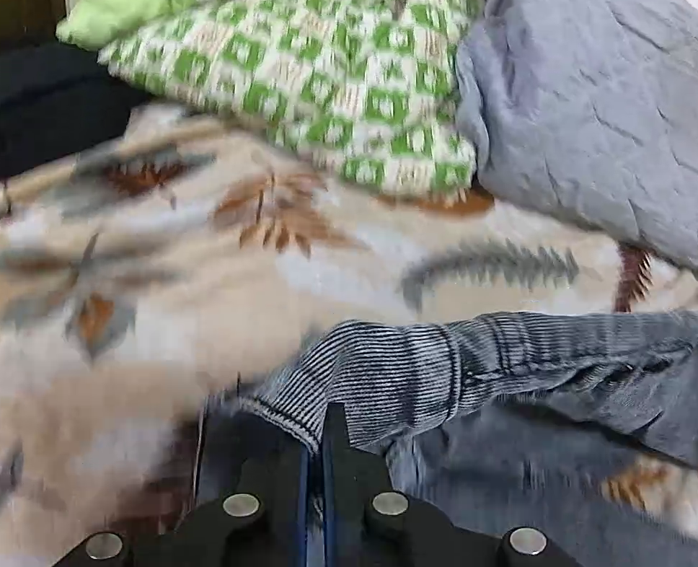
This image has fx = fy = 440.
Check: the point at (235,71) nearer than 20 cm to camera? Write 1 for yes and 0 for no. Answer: 0
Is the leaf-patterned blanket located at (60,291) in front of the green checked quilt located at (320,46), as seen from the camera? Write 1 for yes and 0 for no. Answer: 1
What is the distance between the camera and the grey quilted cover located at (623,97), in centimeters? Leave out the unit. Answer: 41.2
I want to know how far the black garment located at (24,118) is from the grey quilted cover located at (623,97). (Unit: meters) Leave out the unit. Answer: 0.666
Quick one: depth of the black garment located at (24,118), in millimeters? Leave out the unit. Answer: 357
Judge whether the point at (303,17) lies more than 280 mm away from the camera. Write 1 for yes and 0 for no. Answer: 1
